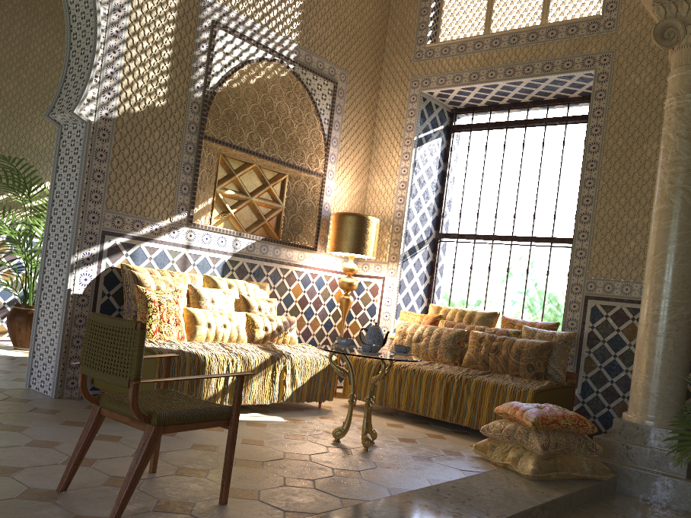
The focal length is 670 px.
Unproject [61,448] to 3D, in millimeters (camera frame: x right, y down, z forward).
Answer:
(-2323, 1549, 5451)

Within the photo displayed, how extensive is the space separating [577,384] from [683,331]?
1804 mm

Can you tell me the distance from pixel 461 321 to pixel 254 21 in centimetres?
505

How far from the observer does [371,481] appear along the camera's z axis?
18.3 feet

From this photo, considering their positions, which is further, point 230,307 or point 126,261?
point 230,307

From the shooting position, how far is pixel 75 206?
7.56 metres

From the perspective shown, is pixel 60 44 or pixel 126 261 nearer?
pixel 126 261

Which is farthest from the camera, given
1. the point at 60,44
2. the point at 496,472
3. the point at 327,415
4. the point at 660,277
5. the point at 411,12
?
the point at 60,44

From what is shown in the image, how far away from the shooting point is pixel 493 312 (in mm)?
9514

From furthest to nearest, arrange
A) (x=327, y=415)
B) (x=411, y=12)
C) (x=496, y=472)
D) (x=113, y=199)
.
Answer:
(x=411, y=12)
(x=327, y=415)
(x=113, y=199)
(x=496, y=472)

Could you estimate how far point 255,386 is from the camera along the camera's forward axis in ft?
25.9

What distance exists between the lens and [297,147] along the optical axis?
33.2 feet

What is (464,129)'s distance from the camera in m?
11.5

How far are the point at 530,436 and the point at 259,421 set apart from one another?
2975 mm

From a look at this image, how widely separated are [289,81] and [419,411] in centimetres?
506

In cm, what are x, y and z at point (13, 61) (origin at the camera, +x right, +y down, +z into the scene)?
(-574, -341, 1192)

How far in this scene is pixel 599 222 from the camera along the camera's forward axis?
29.1 feet

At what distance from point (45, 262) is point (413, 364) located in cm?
474

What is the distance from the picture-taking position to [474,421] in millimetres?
8150

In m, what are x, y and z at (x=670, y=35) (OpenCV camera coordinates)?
(3.66, -2.51, 7.71)

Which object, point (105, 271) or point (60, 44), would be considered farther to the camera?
point (60, 44)

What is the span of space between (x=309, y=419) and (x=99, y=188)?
11.9 feet

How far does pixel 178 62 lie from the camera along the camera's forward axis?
8.49 meters
